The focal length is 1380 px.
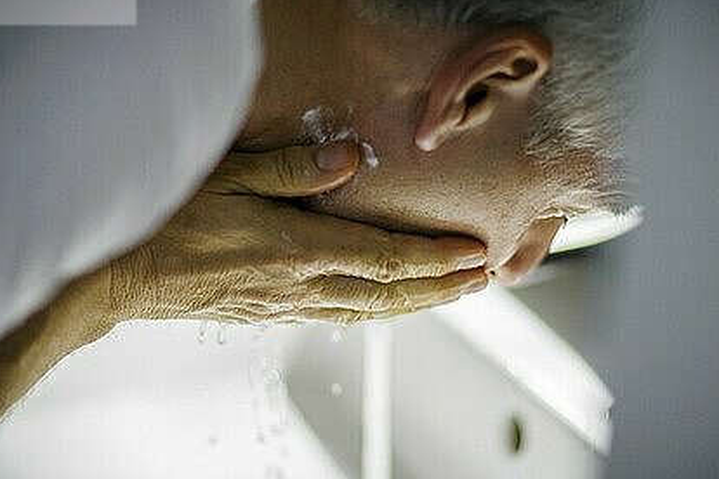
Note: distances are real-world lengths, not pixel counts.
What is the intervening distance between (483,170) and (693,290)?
0.57 ft

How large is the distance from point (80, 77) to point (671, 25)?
23 centimetres

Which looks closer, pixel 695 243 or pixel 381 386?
pixel 695 243

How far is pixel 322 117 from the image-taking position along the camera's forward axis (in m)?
0.68

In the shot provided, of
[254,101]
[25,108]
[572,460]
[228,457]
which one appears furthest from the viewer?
[228,457]

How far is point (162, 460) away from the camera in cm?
97

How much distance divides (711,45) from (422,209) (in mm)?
239

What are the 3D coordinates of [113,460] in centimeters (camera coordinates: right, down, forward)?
(-17, 15, 95)

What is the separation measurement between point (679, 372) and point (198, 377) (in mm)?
495

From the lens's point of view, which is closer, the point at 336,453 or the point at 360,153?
the point at 360,153

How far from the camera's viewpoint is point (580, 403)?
798 millimetres

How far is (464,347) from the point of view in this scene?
96 centimetres

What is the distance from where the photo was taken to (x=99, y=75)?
0.54 metres

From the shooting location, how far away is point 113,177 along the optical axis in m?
0.55

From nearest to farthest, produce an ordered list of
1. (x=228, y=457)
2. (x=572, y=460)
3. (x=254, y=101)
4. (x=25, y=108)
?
(x=25, y=108) → (x=254, y=101) → (x=572, y=460) → (x=228, y=457)

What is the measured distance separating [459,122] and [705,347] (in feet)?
0.57

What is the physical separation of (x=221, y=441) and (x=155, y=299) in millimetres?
281

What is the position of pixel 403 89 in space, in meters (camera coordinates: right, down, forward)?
(0.02, -0.07, 0.65)

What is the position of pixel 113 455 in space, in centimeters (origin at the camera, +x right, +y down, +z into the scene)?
(-17, 15, 95)

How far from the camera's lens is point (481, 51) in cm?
63

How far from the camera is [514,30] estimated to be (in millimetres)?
626

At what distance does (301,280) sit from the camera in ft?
2.49

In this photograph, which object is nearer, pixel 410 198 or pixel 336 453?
pixel 410 198
